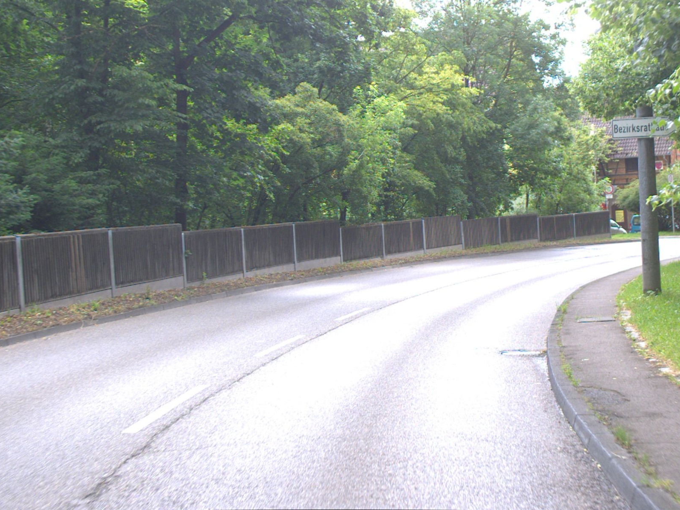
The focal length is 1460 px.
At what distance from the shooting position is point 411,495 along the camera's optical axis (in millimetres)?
8381

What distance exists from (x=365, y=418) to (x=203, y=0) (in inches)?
724

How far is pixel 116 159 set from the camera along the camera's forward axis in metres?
28.5

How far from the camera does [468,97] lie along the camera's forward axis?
164ft

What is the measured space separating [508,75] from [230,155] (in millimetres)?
20861

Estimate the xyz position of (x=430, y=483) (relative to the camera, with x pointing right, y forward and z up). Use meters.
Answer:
(0.54, 8.69, -1.35)

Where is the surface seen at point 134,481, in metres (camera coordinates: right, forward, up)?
(-1.21, 8.57, -1.33)

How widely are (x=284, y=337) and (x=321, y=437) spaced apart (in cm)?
879

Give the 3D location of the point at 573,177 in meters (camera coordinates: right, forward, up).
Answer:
(9.52, 59.32, 3.12)

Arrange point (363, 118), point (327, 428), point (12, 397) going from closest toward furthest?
point (327, 428) < point (12, 397) < point (363, 118)

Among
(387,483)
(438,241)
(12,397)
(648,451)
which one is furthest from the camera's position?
(438,241)

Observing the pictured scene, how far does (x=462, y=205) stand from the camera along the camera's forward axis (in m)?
50.9

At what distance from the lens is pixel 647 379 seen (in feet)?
43.8

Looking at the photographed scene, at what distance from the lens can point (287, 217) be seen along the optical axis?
3954cm

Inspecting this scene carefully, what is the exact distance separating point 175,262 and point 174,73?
602 centimetres

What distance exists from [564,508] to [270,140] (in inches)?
923

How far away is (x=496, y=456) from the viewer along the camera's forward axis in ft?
32.3

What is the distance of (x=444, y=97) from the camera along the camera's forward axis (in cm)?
4640

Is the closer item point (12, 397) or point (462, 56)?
point (12, 397)

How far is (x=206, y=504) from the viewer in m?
7.99

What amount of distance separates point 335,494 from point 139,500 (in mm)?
1116

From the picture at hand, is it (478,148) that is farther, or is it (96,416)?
(478,148)

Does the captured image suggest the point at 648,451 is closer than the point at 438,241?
Yes
